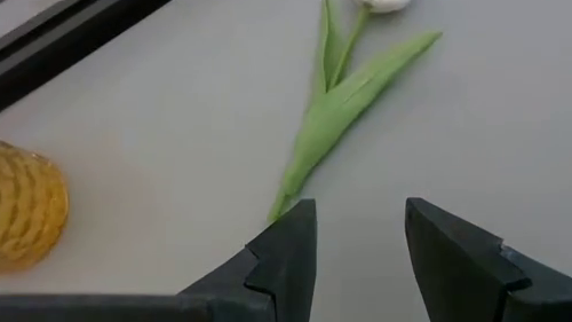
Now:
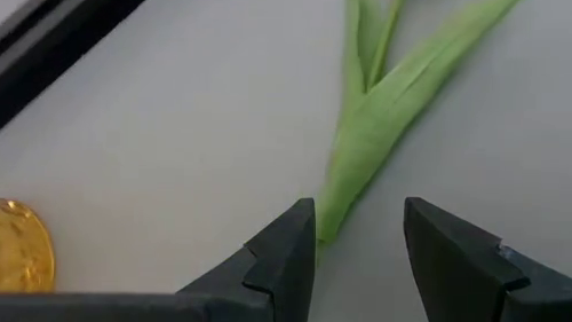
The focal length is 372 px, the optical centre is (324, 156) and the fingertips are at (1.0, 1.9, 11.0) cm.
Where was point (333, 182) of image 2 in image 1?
[298, 154]
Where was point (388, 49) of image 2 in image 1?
[346, 63]
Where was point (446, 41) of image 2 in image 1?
[387, 62]
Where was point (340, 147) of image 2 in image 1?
[305, 128]
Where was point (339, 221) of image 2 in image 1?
[299, 183]
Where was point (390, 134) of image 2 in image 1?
[342, 122]
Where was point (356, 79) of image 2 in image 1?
[321, 82]
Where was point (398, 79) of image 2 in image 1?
[350, 85]
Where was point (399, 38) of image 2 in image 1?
[355, 56]
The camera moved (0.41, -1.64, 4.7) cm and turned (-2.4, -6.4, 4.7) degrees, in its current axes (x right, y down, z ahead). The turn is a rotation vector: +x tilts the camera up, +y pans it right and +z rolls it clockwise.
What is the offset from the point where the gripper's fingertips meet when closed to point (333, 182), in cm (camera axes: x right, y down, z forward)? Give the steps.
In image 1: (298, 154)
Lens distortion: small
Corrected for the turn = (298, 154) rotated by (2.4, 6.4, -4.7) degrees = (339, 139)
Disparity in y = 139 - 182 = -43 px
Pixels from centre = 139 - 156 = -17 px
Depth = (focal length * move down - pixels from centre * move ahead) / disparity = (372 * (-1.64) - (-17) * 4.7) / (-43) = (-610.08 - (-79.9)) / (-43) = -530.18 / (-43) = 12.3 cm
Right of the camera = (x - centre x) * depth / focal length = (333 - 324) * 12.3 / 372 = 0.3 cm
Down from the camera = (y - centre y) * depth / focal length = (182 - 156) * 12.3 / 372 = 0.9 cm
From the fingertips = (right, down, depth) - fingertips = (0.3, 0.9, 12.3) - (1.0, 1.9, 11.0) = (-0.7, -1.0, 1.3) cm
Between the fingers? no
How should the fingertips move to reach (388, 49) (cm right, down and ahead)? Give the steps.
In image 1: (346, 63)
Lens distortion: small
Corrected for the turn = (346, 63) rotated by (2.4, 6.4, -4.7) degrees = (380, 42)
Disparity in x = 380 - 388 = -8 px, too small to triangulate
Depth by eye: about 12.6 cm
Right of the camera = (x - centre x) * depth / focal length = (388 - 324) * 12.6 / 372 = 2.2 cm
Down from the camera = (y - centre y) * depth / focal length = (49 - 156) * 12.6 / 372 = -3.6 cm
From the fingertips = (right, down, depth) - fingertips = (2.2, -3.6, 12.6) - (1.0, 1.9, 11.0) = (1.2, -5.5, 1.6) cm
Between the fingers? no
